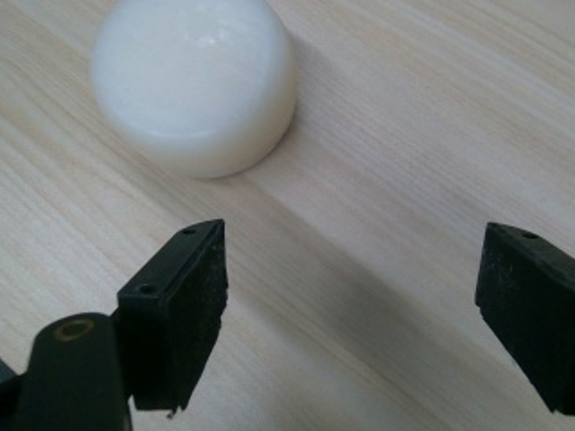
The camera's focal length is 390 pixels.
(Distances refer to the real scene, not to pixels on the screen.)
The Euclidean distance from the point at 507,218 to the point at 207,369 measures 121 mm.
The Euclidean distance from the point at 335,194 to the point at 142,320 measures 93 mm.
The Euclidean distance from the point at 426,316 to the point at 464,381 measures 25 mm.
